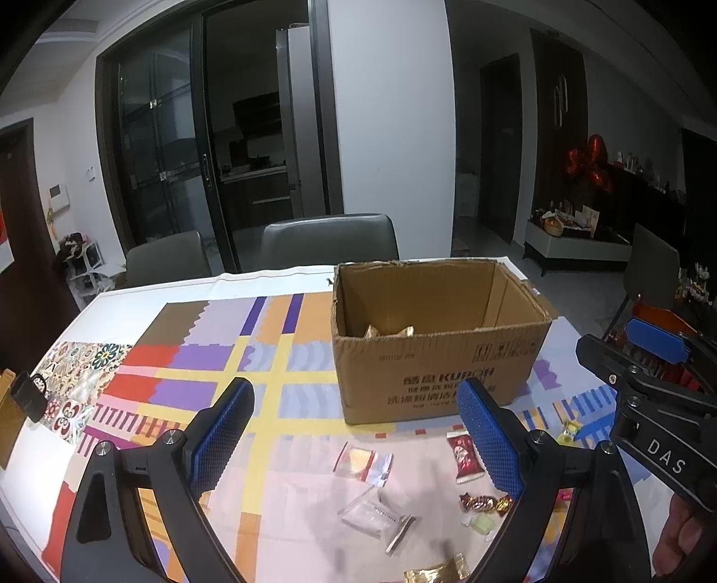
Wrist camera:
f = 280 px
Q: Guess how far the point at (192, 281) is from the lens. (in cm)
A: Roughly 70.3 cm from the viewpoint.
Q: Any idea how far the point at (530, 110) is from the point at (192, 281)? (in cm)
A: Around 275.5 cm, point to point.
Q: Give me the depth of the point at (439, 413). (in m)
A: Approximately 0.312 m.
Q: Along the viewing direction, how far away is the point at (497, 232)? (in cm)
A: Around 280.0 cm.
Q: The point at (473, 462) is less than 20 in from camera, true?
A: yes
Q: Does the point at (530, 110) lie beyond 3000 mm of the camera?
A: no
